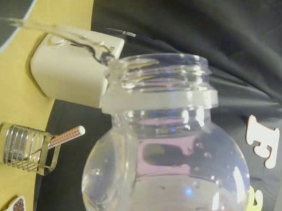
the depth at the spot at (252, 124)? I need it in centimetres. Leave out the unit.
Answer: 100.8
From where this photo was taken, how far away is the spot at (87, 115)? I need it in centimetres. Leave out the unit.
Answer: 73.4
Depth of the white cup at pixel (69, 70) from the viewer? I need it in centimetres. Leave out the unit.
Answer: 32.0
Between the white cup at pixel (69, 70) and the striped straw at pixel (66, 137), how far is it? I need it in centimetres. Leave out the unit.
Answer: 13.5
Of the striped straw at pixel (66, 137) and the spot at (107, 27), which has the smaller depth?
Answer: striped straw at pixel (66, 137)
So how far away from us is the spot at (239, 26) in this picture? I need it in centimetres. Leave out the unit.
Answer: 67.1
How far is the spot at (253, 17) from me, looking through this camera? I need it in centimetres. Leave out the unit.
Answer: 59.7
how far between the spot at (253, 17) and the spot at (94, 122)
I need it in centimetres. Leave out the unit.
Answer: 75.4
